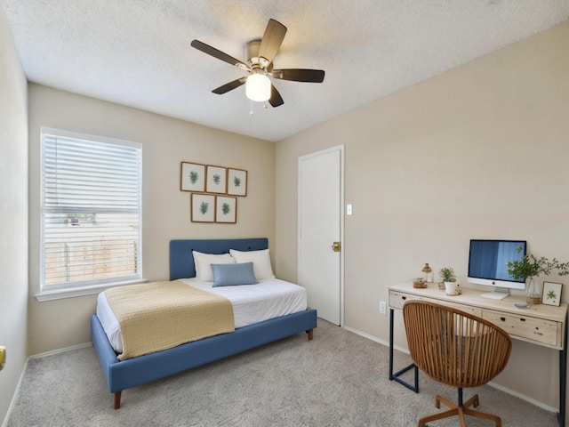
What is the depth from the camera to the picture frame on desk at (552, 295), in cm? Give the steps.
Edges: (552, 282), (552, 305)
Physical span across the line of sight ≈ 16.0 cm
Span in pixels = 305 - 282 = 23 px
Focal length ≈ 280 px
Depth = focal length · physical span / span in pixels = 280 · 16.0 / 23 = 194.8 cm
